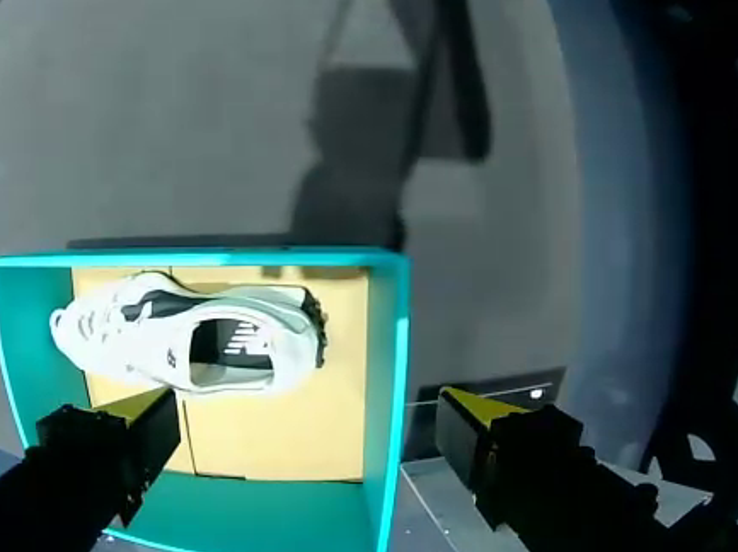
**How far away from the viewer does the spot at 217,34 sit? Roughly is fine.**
around 32 centimetres

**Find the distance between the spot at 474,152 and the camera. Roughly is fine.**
around 38 centimetres

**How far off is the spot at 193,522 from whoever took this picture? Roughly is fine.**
around 29 centimetres

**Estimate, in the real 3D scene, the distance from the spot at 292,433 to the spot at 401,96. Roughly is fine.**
around 40 centimetres

